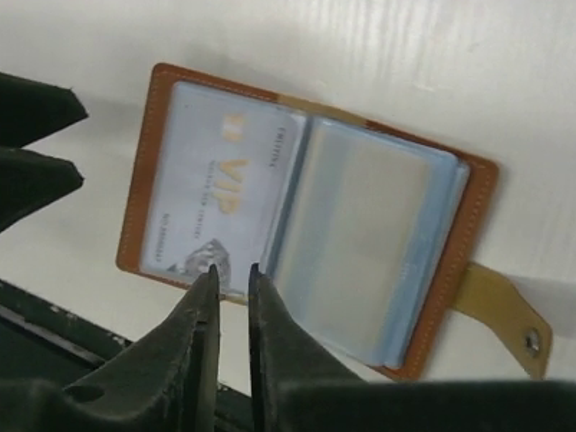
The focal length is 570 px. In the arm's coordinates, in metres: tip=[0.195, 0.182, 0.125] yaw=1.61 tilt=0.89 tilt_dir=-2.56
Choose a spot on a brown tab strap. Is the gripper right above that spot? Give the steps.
Brown tab strap: at (489, 297)
Going straight down, the gripper lands at: (383, 225)
Error right in the picture ≈ 0.044 m
Error up in the picture ≈ -0.026 m
Picture right, in the arm's axes = (cos(yaw), sin(yaw)) = (cos(1.61), sin(1.61)) = (-0.039, 0.999)
Picture up, in the arm's axes = (-sin(yaw), cos(yaw)) = (-0.999, -0.039)
Move = error right · picture right + error up · picture up = 0.044 · (-0.039, 0.999) + (-0.026) · (-0.999, -0.039) = (0.024, 0.045) m
Goal = tip + move = (0.195, 0.182) + (0.024, 0.045) = (0.219, 0.227) m
Length of the move = √(0.024² + 0.045²) = 0.051 m
Lined up (within 0.02 m)? 0.051 ≥ 0.02, so no
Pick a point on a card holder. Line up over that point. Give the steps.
Card holder: at (358, 211)
Going straight down, the gripper lands at: (383, 225)
Error right in the picture ≈ -0.011 m
Error up in the picture ≈ 0.005 m
Picture right, in the arm's axes = (cos(yaw), sin(yaw)) = (cos(1.61), sin(1.61)) = (-0.039, 0.999)
Picture up, in the arm's axes = (-sin(yaw), cos(yaw)) = (-0.999, -0.039)
Move = error right · picture right + error up · picture up = -0.011 · (-0.039, 0.999) + 0.005 · (-0.999, -0.039) = (-0.005, -0.011) m
Goal = tip + move = (0.195, 0.182) + (-0.005, -0.011) = (0.190, 0.171) m
Length of the move = √((-0.005)² + (-0.011)²) = 0.012 m
Lined up before moving (within 0.02 m)? 0.012 < 0.02, so yes
